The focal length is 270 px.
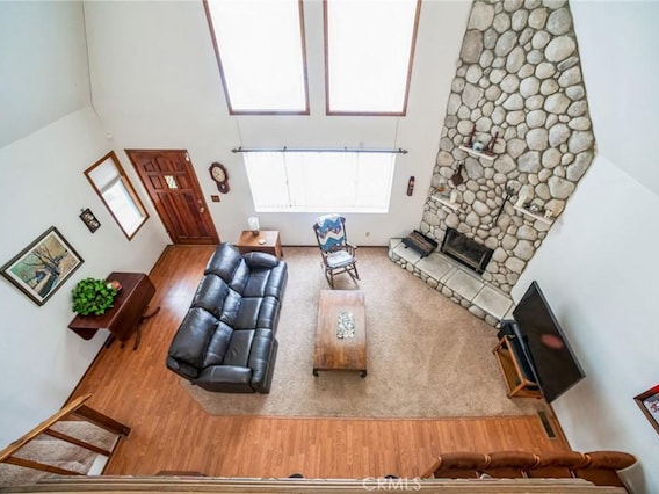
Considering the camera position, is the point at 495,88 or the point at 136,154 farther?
the point at 136,154

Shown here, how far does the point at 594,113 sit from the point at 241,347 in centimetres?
485

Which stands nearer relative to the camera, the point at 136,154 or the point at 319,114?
the point at 319,114

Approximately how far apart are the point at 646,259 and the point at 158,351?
597cm

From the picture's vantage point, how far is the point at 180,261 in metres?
5.83

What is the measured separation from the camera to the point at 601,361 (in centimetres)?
263

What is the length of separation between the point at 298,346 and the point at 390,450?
1815 mm

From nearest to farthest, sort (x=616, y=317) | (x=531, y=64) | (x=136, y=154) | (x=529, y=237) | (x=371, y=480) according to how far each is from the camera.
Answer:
1. (x=371, y=480)
2. (x=616, y=317)
3. (x=531, y=64)
4. (x=529, y=237)
5. (x=136, y=154)

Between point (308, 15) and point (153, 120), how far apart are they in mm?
2778

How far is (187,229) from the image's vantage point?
5.90 m

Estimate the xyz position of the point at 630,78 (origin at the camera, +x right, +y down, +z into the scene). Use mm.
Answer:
(2331, -1305, 1967)

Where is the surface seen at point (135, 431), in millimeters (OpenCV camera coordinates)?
(-2415, 2321, 3608)

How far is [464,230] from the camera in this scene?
14.9ft

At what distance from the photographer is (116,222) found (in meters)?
4.82

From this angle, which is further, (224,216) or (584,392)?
(224,216)

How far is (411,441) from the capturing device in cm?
329

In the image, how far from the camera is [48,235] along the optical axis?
3.73 metres

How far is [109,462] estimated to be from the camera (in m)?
3.39

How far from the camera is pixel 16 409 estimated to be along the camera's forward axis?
327 centimetres

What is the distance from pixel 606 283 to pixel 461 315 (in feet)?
6.88

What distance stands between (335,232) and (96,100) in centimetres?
408

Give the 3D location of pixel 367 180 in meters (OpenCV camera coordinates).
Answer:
(0.71, -1.21, 4.90)

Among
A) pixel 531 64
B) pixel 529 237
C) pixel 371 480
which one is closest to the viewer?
pixel 371 480
